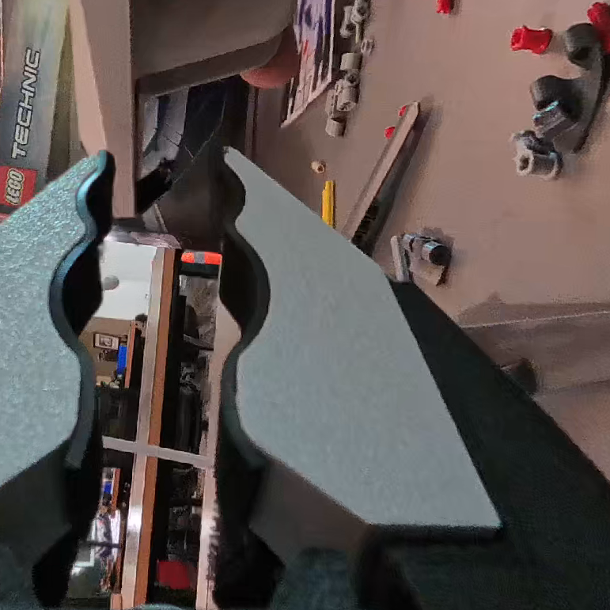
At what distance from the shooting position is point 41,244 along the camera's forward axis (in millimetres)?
94

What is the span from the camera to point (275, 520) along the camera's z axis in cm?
7.4

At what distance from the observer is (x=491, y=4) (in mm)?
223

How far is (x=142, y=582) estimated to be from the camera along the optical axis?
1.681m

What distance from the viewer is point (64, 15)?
0.602m

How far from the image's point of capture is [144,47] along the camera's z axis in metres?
0.153

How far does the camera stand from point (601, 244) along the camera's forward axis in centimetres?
17.3

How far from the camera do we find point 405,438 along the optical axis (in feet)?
0.256
